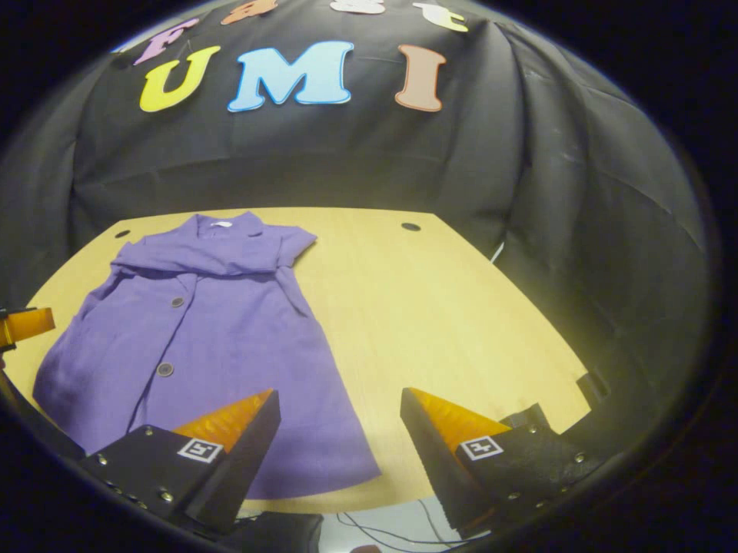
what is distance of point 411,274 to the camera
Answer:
45.3 centimeters
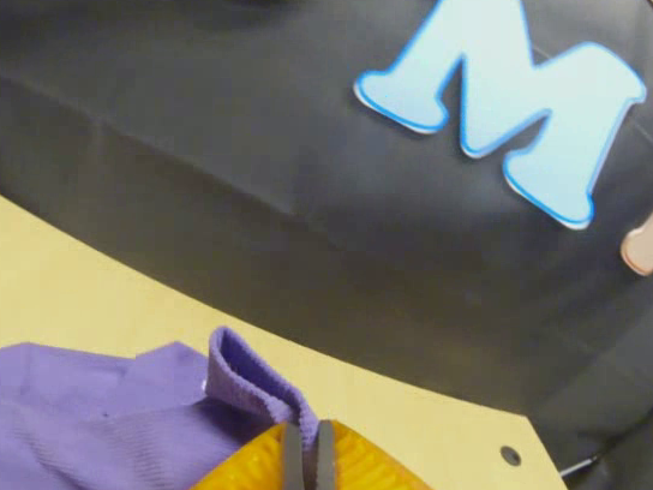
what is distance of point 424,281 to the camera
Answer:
54.5 centimeters
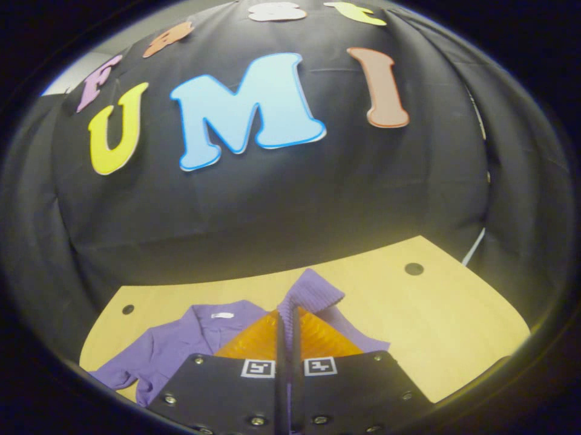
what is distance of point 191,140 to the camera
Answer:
39.2 centimeters
